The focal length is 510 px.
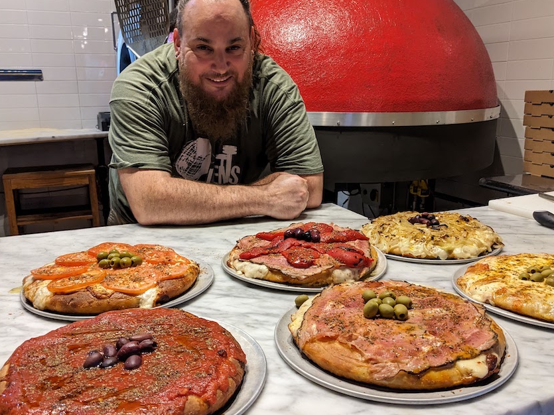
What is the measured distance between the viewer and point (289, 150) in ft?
7.37

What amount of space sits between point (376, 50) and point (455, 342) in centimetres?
215

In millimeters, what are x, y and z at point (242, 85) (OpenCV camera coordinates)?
(-147, -520, 2176)

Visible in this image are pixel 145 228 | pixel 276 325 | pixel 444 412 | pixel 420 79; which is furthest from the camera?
pixel 420 79

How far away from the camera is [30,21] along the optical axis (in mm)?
5153

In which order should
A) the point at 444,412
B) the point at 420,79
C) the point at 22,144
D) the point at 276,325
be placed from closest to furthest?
the point at 444,412 → the point at 276,325 → the point at 420,79 → the point at 22,144

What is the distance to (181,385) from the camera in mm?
799

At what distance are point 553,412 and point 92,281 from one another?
98 centimetres

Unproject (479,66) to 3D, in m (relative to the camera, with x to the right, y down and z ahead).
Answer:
(1.24, -0.87, 3.12)

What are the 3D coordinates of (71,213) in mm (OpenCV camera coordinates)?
(-1970, 61, 4882)

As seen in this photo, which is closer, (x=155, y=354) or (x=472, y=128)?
(x=155, y=354)

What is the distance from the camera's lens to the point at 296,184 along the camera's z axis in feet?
6.56

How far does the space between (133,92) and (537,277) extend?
5.18ft

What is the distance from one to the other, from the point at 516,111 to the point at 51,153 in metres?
4.49

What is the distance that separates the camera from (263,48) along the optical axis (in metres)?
2.82

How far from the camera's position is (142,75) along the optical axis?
210 cm

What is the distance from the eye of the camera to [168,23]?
3.37 m

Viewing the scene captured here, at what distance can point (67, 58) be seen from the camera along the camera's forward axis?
5.35 metres

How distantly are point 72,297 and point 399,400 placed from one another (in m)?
0.74

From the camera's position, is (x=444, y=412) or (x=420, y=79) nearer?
(x=444, y=412)

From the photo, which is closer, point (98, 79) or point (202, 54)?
point (202, 54)

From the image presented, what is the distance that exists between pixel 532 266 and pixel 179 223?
119cm

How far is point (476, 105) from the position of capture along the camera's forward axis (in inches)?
121
